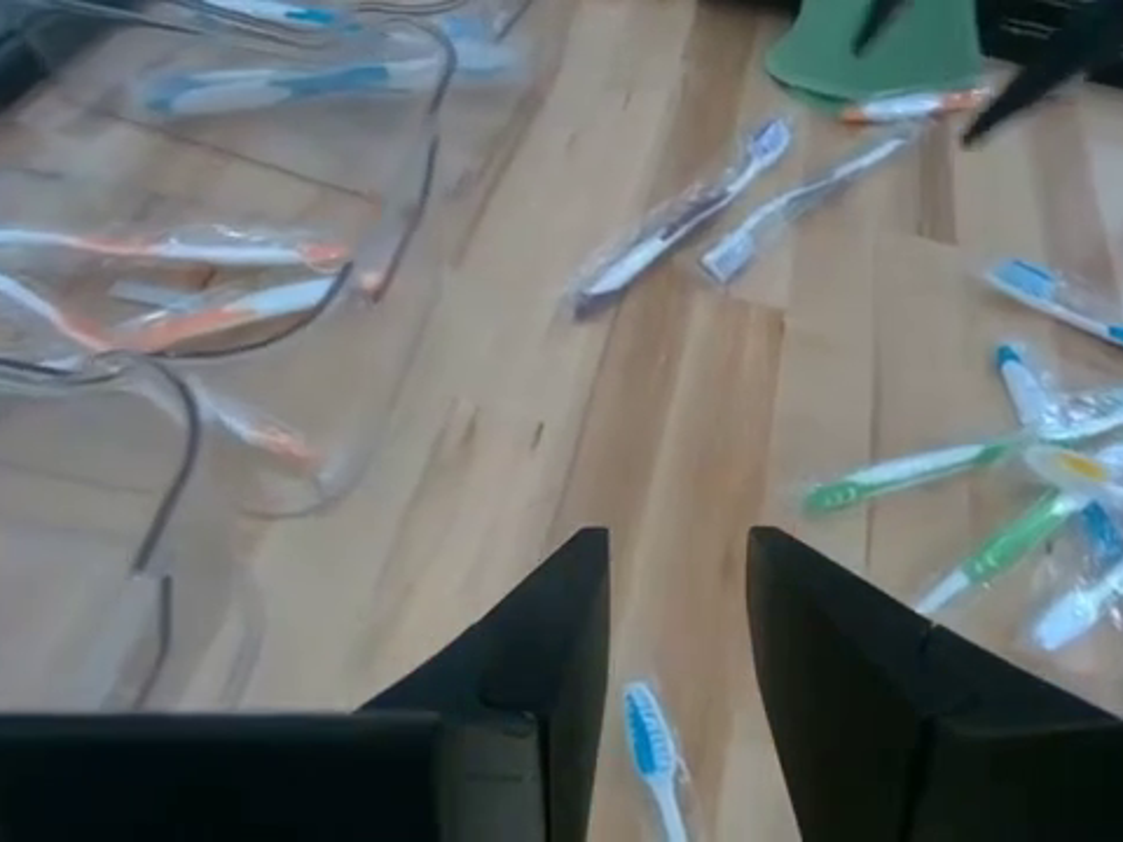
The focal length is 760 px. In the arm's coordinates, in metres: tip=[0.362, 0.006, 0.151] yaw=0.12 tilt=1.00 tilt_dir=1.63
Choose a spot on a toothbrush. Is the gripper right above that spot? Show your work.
Toothbrush: at (649, 735)
Going straight down, the gripper lands at: (602, 796)
Offset right in the picture ≈ 0.014 m
Offset up in the picture ≈ 0.015 m
Picture right, in the arm's axes = (cos(yaw), sin(yaw)) = (cos(0.12), sin(0.12)) = (0.993, 0.120)
Picture up, in the arm's axes = (-sin(yaw), cos(yaw)) = (-0.120, 0.993)
Move = offset right · picture right + offset up · picture up = 0.014 · (0.993, 0.120) + 0.015 · (-0.120, 0.993) = (0.012, 0.017) m
Goal = tip + move = (0.362, 0.006) + (0.012, 0.017) = (0.374, 0.023) m
Distance to move = √(0.012² + 0.017²) = 0.021 m
Lined up (within 0.02 m)? 0.021 ≥ 0.02, so no
